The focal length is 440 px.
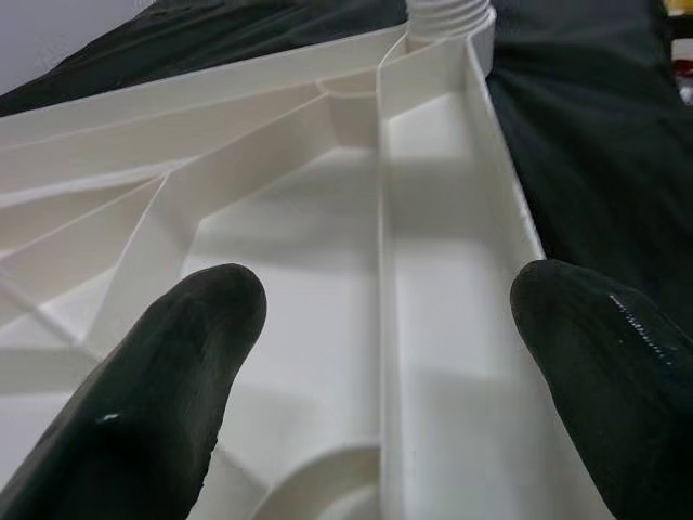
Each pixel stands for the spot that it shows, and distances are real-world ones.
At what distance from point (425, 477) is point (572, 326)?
0.065 m

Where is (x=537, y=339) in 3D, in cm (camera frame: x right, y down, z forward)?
(3.8, 1.7, 8.8)

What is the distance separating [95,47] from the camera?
0.555 meters

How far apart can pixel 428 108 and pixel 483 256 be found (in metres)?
0.126

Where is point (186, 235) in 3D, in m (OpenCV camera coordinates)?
(-0.083, -0.010, 0.219)

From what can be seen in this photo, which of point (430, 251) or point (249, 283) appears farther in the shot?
point (430, 251)

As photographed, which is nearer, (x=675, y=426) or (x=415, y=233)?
(x=675, y=426)

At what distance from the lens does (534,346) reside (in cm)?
9.0

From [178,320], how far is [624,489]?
2.84 inches

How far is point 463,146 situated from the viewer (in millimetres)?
225

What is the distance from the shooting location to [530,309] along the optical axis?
0.297 ft

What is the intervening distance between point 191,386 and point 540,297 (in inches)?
2.59

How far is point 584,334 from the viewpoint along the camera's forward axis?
0.235 ft

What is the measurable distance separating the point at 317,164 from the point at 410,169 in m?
0.058

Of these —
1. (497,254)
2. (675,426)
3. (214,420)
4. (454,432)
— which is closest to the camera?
(675,426)

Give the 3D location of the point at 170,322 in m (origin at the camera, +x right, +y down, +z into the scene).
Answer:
(-0.029, 0.010, 0.069)

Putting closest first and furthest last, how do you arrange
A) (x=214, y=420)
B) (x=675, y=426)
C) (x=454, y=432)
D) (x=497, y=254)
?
(x=675, y=426)
(x=214, y=420)
(x=454, y=432)
(x=497, y=254)

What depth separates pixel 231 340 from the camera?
0.082 meters

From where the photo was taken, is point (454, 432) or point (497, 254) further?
point (497, 254)

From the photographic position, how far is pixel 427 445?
121mm

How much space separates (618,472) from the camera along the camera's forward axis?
0.065 meters

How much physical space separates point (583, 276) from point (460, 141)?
163 millimetres

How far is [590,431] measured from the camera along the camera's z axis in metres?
0.071
